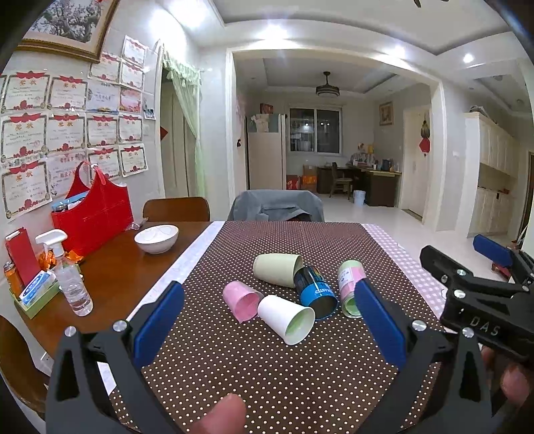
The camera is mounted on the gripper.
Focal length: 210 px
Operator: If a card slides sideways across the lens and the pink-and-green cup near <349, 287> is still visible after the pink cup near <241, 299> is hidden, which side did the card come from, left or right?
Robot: Left
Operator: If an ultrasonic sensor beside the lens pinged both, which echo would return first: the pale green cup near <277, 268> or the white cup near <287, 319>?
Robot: The white cup
